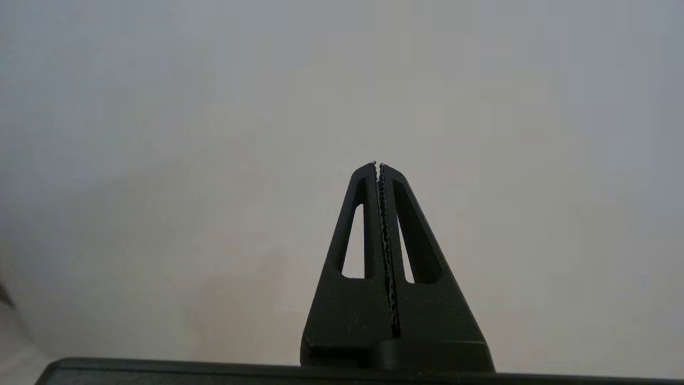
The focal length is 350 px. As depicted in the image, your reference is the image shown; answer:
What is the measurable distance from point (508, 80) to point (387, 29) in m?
0.095

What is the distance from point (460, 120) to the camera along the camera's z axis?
247 millimetres

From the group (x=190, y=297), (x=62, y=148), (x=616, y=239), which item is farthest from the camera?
(x=190, y=297)

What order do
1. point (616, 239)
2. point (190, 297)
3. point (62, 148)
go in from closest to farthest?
point (616, 239)
point (62, 148)
point (190, 297)

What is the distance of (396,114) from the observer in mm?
240

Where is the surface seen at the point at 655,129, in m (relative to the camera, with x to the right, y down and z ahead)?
(0.204, -0.042, 0.223)

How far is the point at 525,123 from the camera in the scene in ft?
0.785

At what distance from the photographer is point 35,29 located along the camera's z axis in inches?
9.39

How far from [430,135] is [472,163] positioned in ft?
0.108

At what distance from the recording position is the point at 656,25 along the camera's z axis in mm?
211

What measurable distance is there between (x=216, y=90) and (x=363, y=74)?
10.2 cm

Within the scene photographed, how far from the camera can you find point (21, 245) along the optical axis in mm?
464

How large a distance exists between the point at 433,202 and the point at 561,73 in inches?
5.08

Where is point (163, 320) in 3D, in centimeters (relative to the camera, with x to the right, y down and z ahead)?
(-24.9, 17.4, 47.3)

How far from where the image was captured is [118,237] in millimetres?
374

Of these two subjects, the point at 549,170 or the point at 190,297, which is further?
the point at 190,297

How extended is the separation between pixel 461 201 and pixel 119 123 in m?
0.264

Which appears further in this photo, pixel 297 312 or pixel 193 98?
pixel 297 312

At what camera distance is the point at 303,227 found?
279 mm

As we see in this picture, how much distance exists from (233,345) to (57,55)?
37.0 cm

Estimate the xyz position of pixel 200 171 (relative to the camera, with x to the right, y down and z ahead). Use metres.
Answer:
(-0.115, -0.018, 0.275)

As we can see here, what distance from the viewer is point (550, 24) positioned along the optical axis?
23.2cm
